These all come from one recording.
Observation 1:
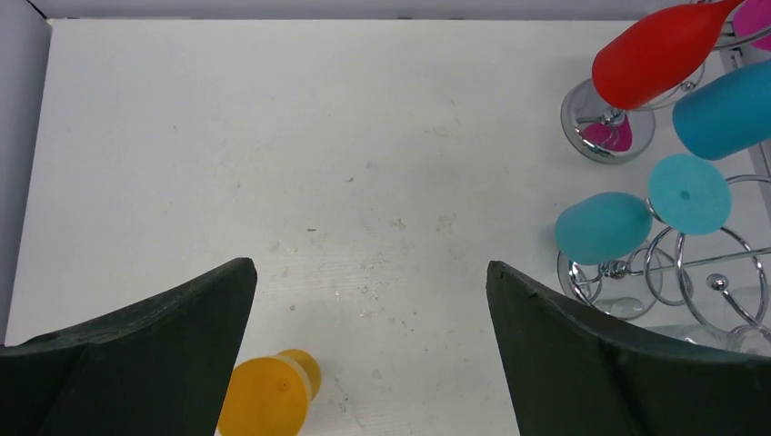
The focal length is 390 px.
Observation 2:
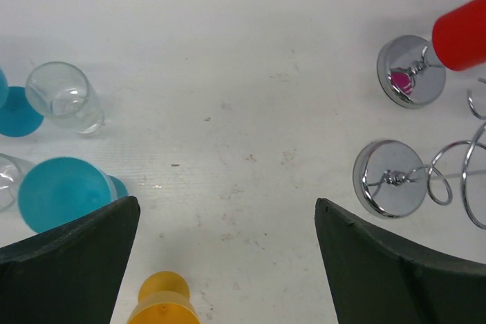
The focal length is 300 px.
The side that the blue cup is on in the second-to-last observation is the right.
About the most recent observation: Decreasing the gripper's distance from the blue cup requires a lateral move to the left.
